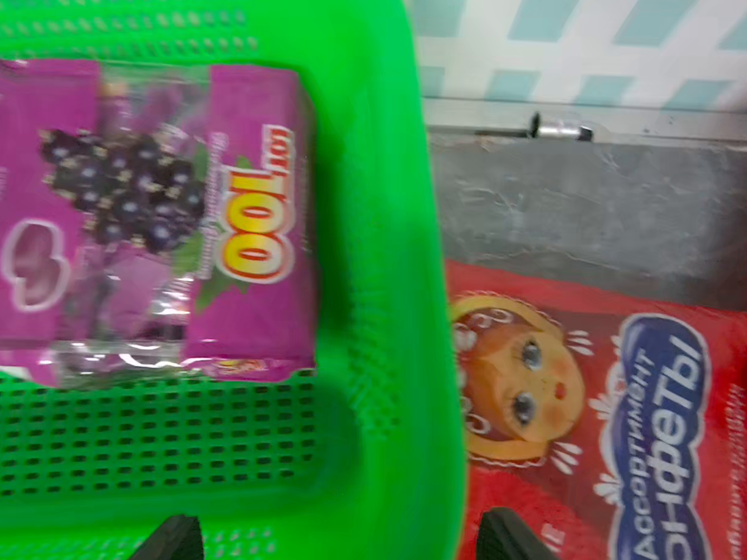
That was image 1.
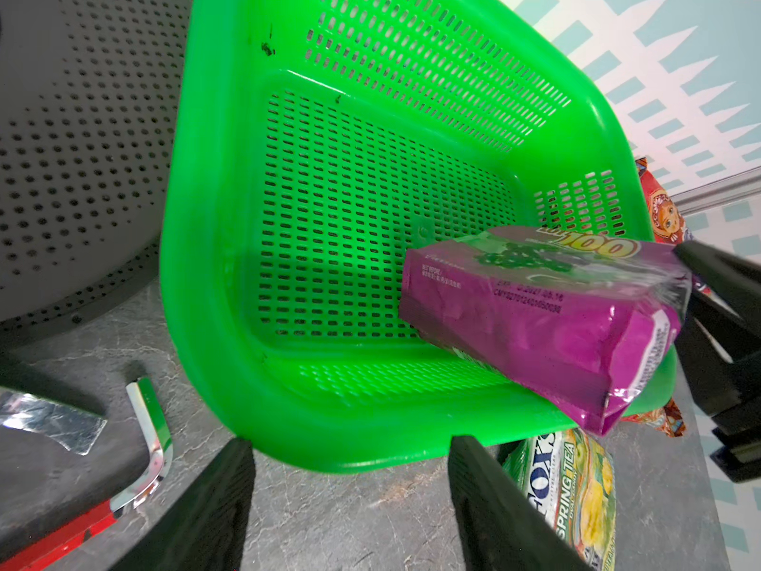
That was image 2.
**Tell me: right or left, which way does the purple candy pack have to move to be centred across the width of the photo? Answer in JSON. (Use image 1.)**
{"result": "right"}

